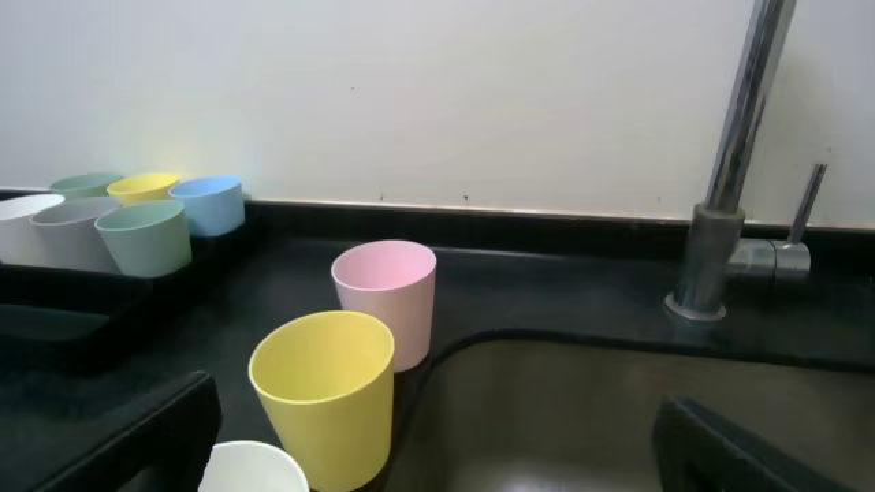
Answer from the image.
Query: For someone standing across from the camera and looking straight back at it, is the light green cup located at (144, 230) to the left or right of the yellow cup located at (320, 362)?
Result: right
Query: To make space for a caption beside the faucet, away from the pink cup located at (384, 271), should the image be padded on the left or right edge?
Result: right
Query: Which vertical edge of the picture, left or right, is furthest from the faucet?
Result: left
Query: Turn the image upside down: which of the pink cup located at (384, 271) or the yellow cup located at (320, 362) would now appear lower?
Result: the pink cup
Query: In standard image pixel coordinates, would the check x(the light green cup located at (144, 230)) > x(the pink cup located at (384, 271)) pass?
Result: no
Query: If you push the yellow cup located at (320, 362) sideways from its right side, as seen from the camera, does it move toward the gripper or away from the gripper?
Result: away from the gripper
